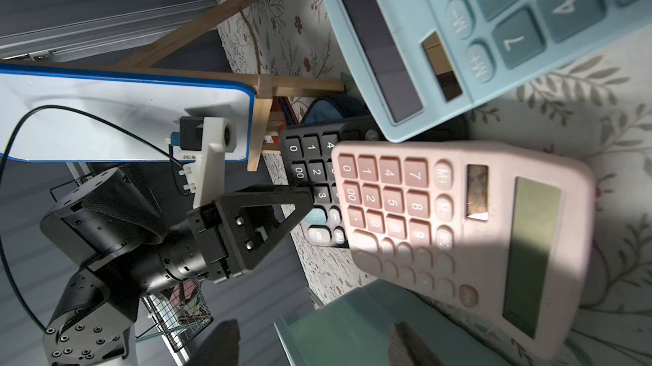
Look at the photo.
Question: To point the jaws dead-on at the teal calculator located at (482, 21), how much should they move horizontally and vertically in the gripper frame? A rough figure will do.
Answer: It needs 7 centimeters to the right and 10 centimeters up.

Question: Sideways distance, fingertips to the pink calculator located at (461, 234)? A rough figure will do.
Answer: Estimate: 9 centimeters to the right.

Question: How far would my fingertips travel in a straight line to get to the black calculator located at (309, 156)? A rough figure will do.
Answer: Distance is 15 centimeters.

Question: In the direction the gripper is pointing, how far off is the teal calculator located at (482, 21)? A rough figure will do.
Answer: Looks like 7 centimeters.

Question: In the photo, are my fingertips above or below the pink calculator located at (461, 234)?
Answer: In the photo, the fingertips are below the pink calculator located at (461, 234).

